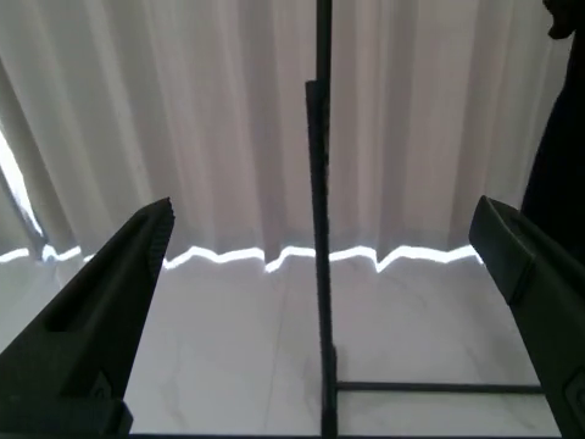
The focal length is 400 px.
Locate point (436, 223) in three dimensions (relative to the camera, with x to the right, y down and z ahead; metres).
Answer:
(0.522, 0.016, 1.430)

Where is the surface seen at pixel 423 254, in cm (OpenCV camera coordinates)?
(46.2, 12.3, 139.5)

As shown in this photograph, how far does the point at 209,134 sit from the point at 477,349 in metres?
1.020

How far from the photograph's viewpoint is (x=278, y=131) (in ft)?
4.234

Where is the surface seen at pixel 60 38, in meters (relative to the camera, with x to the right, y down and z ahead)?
(-0.686, -0.536, 1.159)

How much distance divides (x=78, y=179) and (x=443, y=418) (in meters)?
1.330

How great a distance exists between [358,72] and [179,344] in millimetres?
940

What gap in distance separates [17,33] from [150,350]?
1007 mm

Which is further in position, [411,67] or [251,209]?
[251,209]

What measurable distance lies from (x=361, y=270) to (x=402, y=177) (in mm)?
345

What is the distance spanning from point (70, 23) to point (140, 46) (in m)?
0.207

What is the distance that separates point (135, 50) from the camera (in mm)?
1171

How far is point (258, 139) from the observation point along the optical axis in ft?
4.254

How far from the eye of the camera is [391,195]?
137.9cm

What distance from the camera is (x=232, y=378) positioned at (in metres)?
1.002

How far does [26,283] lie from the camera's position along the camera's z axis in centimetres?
138.0

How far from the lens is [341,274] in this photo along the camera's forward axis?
1.338 m

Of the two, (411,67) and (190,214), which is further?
(190,214)

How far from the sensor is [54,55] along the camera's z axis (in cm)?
118.4

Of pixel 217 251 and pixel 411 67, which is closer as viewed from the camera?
pixel 411 67

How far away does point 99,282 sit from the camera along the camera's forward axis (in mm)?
154
